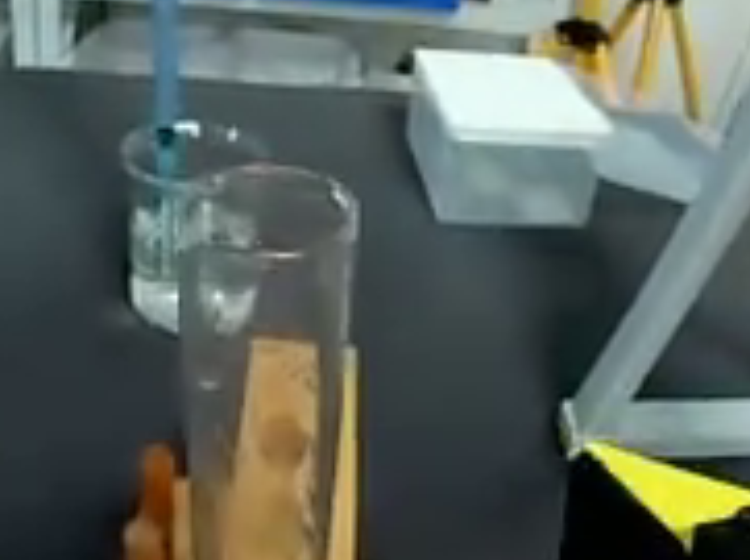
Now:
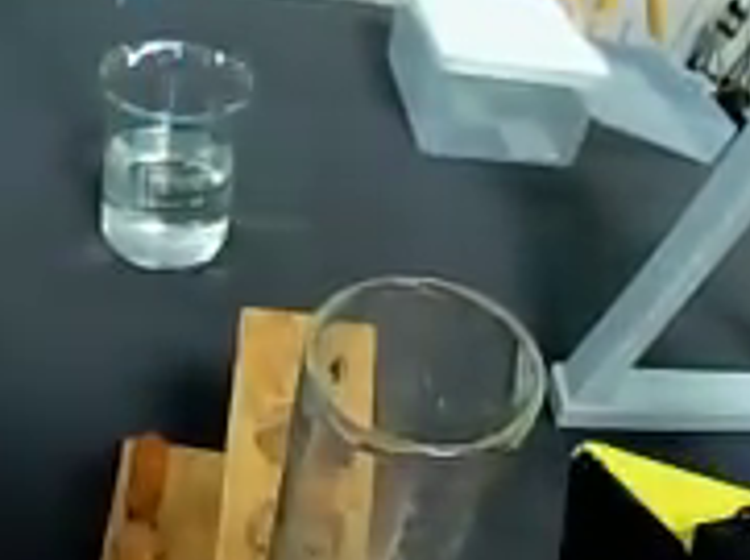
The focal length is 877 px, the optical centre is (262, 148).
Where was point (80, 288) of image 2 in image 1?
[105, 349]
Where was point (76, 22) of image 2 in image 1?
[109, 117]
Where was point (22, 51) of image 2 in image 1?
[59, 146]
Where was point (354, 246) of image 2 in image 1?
[371, 307]
